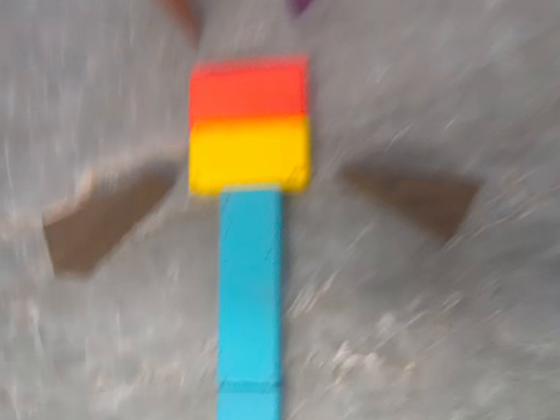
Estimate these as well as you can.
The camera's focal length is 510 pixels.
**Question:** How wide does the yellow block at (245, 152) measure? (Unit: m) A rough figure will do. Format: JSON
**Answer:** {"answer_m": 0.03}

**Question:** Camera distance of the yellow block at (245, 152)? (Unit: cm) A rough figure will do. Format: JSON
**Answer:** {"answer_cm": 26}

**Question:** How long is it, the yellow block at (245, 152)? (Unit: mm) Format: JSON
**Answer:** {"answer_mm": 61}

